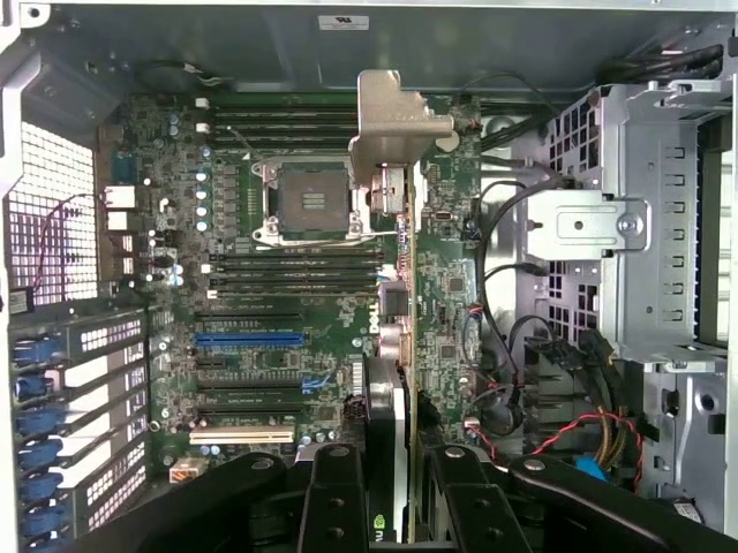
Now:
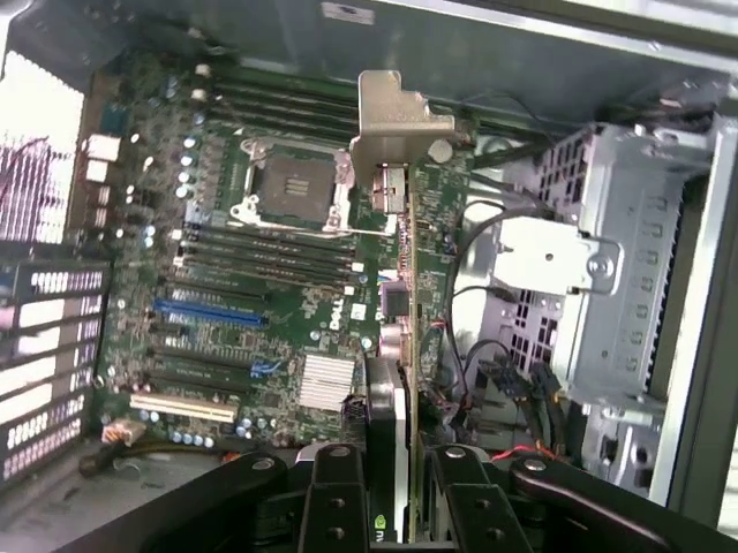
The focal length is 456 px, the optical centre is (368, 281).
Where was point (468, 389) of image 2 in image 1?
[518, 368]
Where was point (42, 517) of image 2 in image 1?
out of view
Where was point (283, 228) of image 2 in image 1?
[307, 243]
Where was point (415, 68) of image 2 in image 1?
[408, 63]
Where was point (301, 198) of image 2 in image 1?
[320, 211]
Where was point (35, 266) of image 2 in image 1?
[78, 326]
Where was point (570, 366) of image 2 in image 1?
[617, 328]
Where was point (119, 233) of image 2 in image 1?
[148, 277]
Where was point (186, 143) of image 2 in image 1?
[197, 177]
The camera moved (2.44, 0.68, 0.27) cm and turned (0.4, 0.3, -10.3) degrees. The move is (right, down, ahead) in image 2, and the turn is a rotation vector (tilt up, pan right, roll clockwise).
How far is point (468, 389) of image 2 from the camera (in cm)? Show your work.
Same point in image 1: (518, 368)
Lens distortion: small
Without the rotation = (518, 368) rotated by (-0.4, -0.3, 10.3) degrees = (497, 396)
Disparity in x = 497 − 468 = 29 px
Pixels from centre = 497 − 368 = 129 px
Depth = (focal length × move right − pixels from centre × move ahead) / disparity = (456 × 2.44 − 129 × 0.27) / 29 = (1112.64 − 34.83) / 29 = 1077.81 / 29 = 37.2 cm
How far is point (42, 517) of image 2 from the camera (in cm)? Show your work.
Same point in image 1: out of view, so can't triangulate
Depth by eye ≈ 27.6 cm
